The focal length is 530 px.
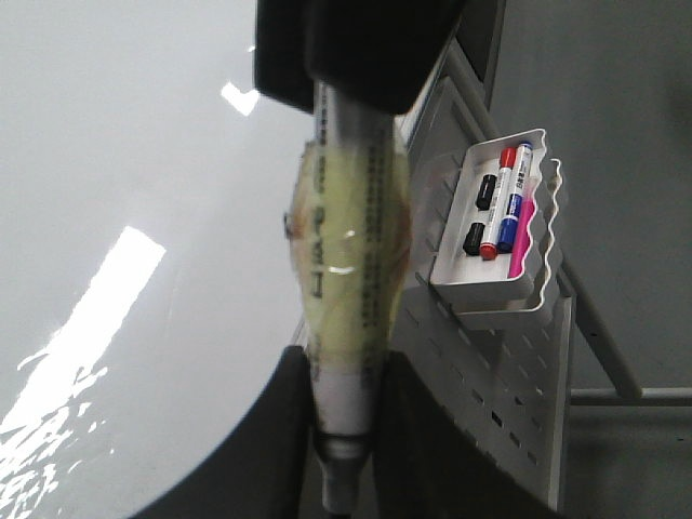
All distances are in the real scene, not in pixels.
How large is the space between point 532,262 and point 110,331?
1.081 feet

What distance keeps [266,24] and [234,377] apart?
7.91 inches

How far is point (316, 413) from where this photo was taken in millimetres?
105

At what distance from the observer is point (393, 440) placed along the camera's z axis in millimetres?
88

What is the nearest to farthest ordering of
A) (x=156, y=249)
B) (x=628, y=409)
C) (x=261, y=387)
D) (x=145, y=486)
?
(x=145, y=486)
(x=261, y=387)
(x=156, y=249)
(x=628, y=409)

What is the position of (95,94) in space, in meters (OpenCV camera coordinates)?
(-0.174, -0.099, 0.373)

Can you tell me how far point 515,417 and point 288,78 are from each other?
0.537 metres

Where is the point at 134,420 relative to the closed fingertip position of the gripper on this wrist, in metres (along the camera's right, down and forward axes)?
(-0.098, 0.052, 0.134)

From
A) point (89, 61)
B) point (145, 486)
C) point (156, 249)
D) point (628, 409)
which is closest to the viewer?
point (145, 486)

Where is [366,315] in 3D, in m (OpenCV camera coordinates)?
(0.004, 0.015, 0.103)

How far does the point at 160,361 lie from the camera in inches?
10.56

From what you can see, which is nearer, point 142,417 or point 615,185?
point 142,417

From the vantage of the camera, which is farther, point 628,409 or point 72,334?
point 628,409

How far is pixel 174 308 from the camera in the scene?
286mm

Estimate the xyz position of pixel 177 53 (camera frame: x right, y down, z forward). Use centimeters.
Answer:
(-12.9, -14.1, 41.2)

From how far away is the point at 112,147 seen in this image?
1.138 ft

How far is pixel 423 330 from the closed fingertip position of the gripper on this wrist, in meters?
0.349

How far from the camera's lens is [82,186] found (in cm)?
32.5

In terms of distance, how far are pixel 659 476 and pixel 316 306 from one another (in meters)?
1.057

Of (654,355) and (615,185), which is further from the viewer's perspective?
(615,185)

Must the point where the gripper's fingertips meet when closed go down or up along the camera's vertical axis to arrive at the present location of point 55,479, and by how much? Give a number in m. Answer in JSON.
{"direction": "down", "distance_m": 0.071}

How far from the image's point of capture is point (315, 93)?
0.103 metres

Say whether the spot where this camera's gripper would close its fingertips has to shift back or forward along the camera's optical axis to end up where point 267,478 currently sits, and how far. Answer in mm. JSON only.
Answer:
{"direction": "back", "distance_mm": 48}

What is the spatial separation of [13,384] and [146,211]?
0.115 metres

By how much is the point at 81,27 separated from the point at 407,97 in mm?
404

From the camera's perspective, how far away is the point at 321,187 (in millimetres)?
100

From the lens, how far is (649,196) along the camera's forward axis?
4.632ft
